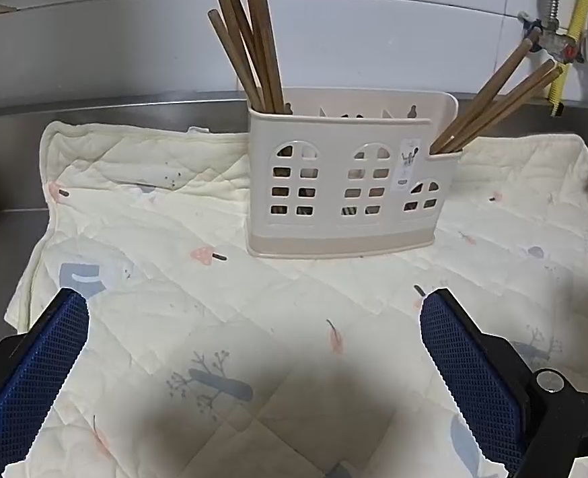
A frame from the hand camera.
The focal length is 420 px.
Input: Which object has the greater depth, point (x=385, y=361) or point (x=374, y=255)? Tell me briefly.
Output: Point (x=374, y=255) sits farther back.
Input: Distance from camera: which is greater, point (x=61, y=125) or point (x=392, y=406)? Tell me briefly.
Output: Point (x=61, y=125) is further.
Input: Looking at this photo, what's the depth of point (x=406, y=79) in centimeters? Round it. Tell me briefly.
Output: That's 45 centimeters.
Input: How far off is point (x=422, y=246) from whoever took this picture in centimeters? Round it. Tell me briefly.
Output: Point (x=422, y=246) sits about 41 centimeters away.
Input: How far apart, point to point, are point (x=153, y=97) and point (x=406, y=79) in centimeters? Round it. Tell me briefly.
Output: Around 29 centimeters, point to point.
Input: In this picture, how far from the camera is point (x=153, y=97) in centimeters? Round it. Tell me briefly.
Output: 39 centimeters, roughly.
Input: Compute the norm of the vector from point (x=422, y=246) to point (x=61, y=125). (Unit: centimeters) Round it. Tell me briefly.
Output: Around 38 centimeters.
